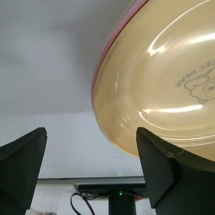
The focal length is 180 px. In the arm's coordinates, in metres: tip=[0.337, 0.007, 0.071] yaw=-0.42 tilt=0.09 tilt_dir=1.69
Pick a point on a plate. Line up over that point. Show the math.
Plate: at (179, 80)
Where the gripper would land: (93, 87)
Error right in the image ≈ 0.075 m
Error up in the image ≈ 0.027 m
Image right, in the arm's axes = (cos(yaw), sin(yaw)) = (cos(-0.42), sin(-0.42)) = (0.913, -0.408)
Image up, in the arm's axes = (-sin(yaw), cos(yaw)) = (0.408, 0.913)
Move = error right × image right + error up × image up = 0.075 × (0.913, -0.408) + 0.027 × (0.408, 0.913) = (0.079, -0.006) m
New position = tip + move = (0.337, 0.007) + (0.079, -0.006) = (0.416, 0.001) m
Distance to move = √(0.079² + (-0.006)²) = 0.079 m
Lined up before the move (within 0.02 m)? 0.079 ≥ 0.02, so no
